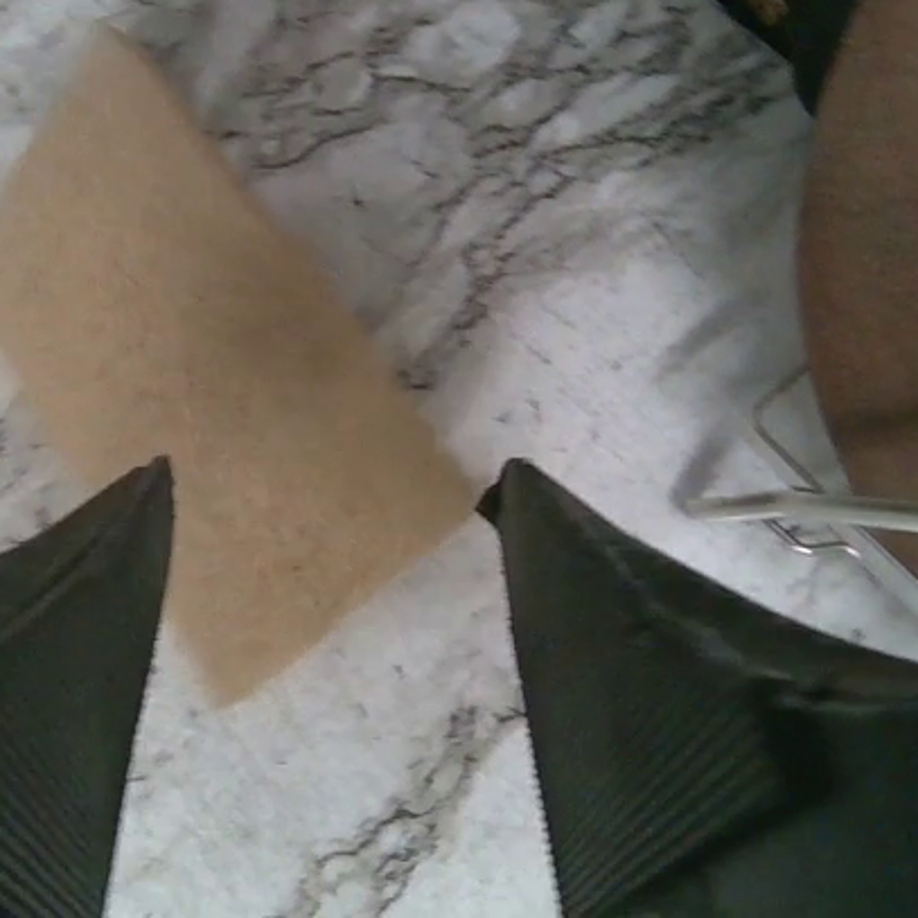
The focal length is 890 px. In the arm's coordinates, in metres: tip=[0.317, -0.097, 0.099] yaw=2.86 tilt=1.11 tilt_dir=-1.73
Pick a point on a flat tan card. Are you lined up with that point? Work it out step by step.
Flat tan card: at (208, 400)
Spot straight below the gripper: (402, 520)
Offset right in the picture ~ -0.053 m
Offset up in the picture ~ 0.033 m
Picture right, in the arm's axes = (cos(yaw), sin(yaw)) = (cos(2.86), sin(2.86)) = (-0.961, 0.278)
Picture up, in the arm's axes = (-sin(yaw), cos(yaw)) = (-0.278, -0.961)
Move = offset right * picture right + offset up * picture up = -0.053 * (-0.961, 0.278) + 0.033 * (-0.278, -0.961) = (0.042, -0.046) m
Goal = tip + move = (0.317, -0.097) + (0.042, -0.046) = (0.359, -0.143) m
Distance to move = sqrt(0.042**2 + (-0.046)**2) = 0.062 m
Lined up (within 0.02 m)? 0.062 >= 0.02, so no
